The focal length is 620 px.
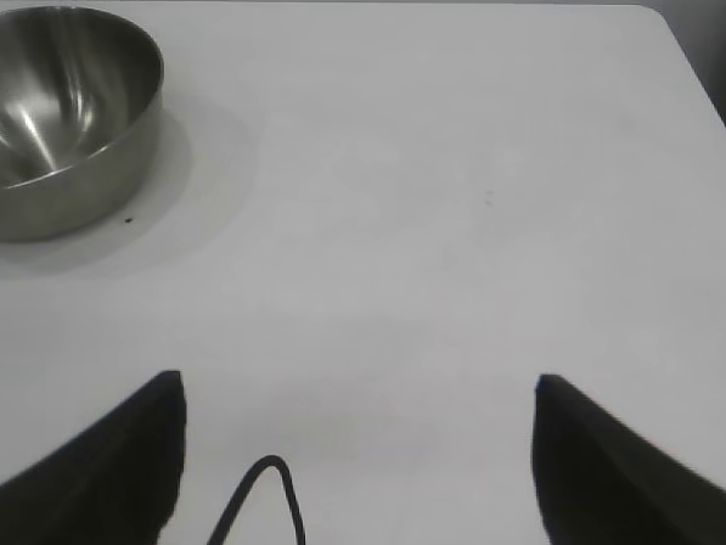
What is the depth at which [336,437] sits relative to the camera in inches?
13.27

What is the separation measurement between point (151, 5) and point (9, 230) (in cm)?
34.1

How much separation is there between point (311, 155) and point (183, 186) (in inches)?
3.94

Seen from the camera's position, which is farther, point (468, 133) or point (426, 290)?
point (468, 133)

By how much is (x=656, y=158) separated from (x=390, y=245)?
0.740ft

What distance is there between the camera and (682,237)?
1.410 ft

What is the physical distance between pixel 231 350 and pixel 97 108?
240 millimetres

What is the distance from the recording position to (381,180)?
466mm

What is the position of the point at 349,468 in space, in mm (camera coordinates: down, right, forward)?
(101, -7, 326)

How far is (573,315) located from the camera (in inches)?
15.27

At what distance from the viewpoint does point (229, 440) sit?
335mm

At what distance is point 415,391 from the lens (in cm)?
35.5

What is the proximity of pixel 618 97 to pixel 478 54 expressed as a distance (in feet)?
0.428

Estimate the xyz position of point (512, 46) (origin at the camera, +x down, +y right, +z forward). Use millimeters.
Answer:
(-212, 140, 584)

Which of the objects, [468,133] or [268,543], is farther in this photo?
[468,133]

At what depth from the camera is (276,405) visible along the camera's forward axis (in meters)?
0.348

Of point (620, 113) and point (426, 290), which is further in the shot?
point (620, 113)

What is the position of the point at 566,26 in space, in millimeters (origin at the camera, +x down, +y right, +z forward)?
(-241, 199, 608)

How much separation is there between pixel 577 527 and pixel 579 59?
0.549 metres

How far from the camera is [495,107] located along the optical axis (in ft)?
1.719

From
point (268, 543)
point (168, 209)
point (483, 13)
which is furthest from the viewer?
point (483, 13)

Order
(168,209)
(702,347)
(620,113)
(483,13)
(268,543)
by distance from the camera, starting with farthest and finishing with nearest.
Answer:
1. (483,13)
2. (620,113)
3. (168,209)
4. (702,347)
5. (268,543)

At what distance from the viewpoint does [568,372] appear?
362mm
